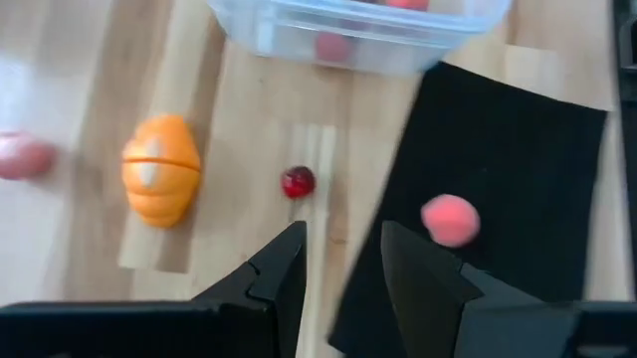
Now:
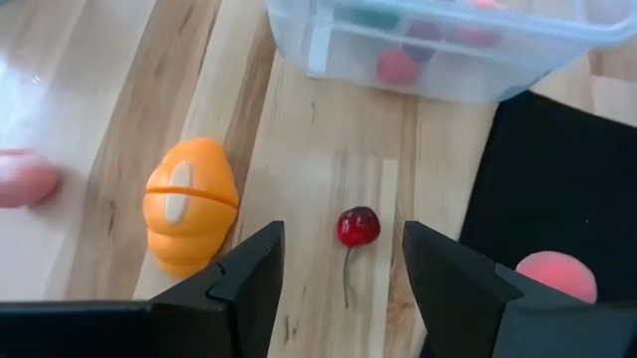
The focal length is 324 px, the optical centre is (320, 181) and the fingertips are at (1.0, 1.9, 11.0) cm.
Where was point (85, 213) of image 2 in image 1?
[77, 182]
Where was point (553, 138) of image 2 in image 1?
[464, 103]
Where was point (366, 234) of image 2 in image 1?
[306, 187]
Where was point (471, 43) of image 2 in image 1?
[388, 31]
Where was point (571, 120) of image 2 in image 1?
[479, 88]
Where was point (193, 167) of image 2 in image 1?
[161, 140]
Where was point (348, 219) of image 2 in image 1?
[291, 176]
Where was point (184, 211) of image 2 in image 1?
[157, 176]
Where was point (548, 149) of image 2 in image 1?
[459, 113]
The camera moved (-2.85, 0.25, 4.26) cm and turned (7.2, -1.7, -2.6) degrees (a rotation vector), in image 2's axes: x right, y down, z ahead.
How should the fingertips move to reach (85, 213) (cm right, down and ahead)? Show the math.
In image 1: (77, 182)
Lens distortion: small
Without the rotation = (77, 182) rotated by (-7.2, 1.7, 2.6) degrees = (90, 212)
Parallax in x = 90 - 85 = 5 px, too small to triangulate
Estimated depth ≈ 17.4 cm
Right of the camera ≈ -12.8 cm
Down from the camera ≈ 1.7 cm
From the fingertips = (right, down, depth) - fingertips = (-12.8, 1.7, 17.4) - (1.0, 1.9, 11.0) = (-13.8, -0.2, 6.4) cm
Would the fingertips close on that exact spot? no
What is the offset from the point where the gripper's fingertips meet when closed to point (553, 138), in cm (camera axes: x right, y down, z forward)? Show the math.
In image 1: (464, 103)
Lens distortion: small
Without the rotation = (464, 103) rotated by (-7.2, 1.7, 2.6) degrees = (475, 151)
Parallax in x = 475 - 553 = -78 px
Pixels from centre = 475 - 320 = 155 px
Depth = (focal length * move right - pixels from centre * move ahead) / parallax = (324 * (-2.85) - 155 * 4.26) / (-78) = (-923.4 - 660.3) / (-78) = -1583.7 / (-78) = 20.3 cm
Right of the camera ≈ 14.8 cm
Down from the camera ≈ -2.8 cm
From the fingertips = (right, down, depth) - fingertips = (14.8, -2.8, 20.3) - (1.0, 1.9, 11.0) = (13.8, -4.7, 9.3) cm
Would the fingertips close on that exact spot? no
